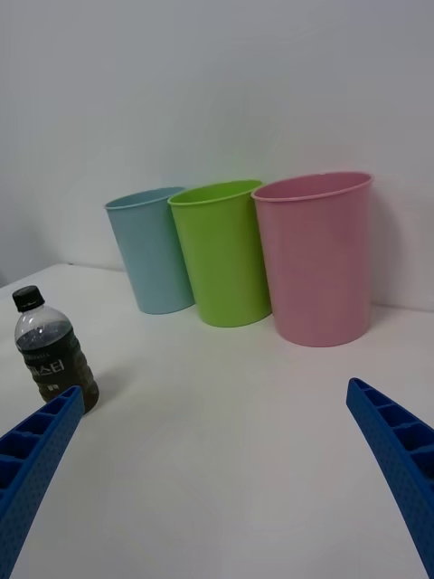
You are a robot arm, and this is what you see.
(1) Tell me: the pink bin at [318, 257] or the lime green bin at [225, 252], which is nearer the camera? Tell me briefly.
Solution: Closer: the pink bin
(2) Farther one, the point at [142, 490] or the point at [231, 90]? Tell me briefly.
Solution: The point at [231, 90], it's more distant.
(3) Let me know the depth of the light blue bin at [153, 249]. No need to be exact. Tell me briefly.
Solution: Roughly 0.66 m from the viewpoint.
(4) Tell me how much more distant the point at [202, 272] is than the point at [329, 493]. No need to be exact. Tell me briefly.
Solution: Around 0.27 m, I think.
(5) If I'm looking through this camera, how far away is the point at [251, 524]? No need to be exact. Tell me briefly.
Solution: It's roughly 0.31 m from the lens.
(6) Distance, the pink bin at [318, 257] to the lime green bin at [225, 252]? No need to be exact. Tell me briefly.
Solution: I'd say 0.15 m.
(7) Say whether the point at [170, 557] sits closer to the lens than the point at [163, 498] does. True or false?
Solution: true
